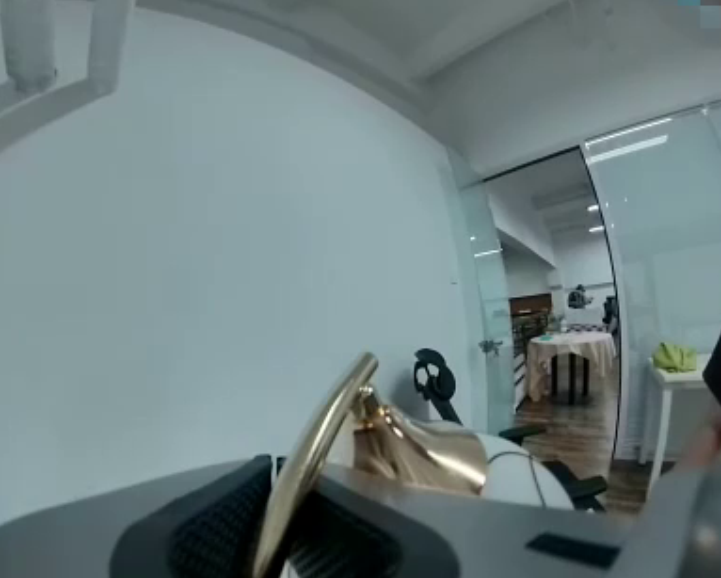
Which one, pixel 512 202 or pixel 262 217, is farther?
pixel 512 202

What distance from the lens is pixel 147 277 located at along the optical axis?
55.7 cm

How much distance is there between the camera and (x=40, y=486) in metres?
0.267

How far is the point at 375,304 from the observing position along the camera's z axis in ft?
3.905

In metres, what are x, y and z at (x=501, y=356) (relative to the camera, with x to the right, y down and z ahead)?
(1.099, 0.492, 2.179)

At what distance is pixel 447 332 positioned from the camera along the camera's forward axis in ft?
5.422

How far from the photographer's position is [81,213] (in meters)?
0.449

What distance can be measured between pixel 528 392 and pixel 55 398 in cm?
434.9

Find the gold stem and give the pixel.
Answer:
[305, 464]

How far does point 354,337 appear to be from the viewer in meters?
1.071

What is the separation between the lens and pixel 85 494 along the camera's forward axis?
34.2 cm

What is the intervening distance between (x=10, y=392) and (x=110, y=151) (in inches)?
25.58

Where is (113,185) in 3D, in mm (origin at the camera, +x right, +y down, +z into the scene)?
(-589, -283, 515)

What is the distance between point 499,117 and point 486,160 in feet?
1.416

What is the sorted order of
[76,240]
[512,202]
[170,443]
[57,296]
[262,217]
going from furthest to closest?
[512,202] → [262,217] → [170,443] → [76,240] → [57,296]

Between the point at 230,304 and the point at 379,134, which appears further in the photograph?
the point at 379,134

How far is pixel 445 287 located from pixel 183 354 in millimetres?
1454

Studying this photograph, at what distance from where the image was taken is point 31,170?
0.356 m
